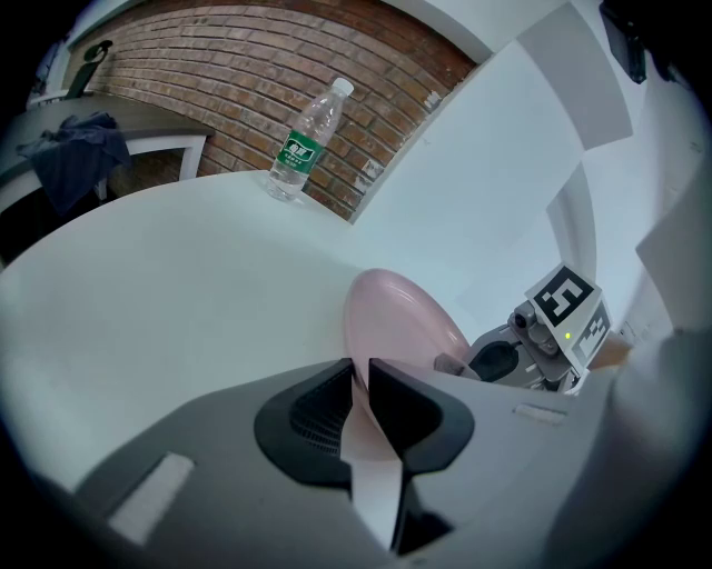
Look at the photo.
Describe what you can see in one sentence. A wide-angle view shows black gripper fingers at a pink dish on a white table, with a plastic bottle near a brick wall and another device with black-and-white markers on the right.
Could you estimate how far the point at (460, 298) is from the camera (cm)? It's about 51.7 centimetres away.
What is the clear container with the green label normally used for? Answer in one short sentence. It is normally used for holding drinking water.
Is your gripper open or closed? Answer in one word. Closed
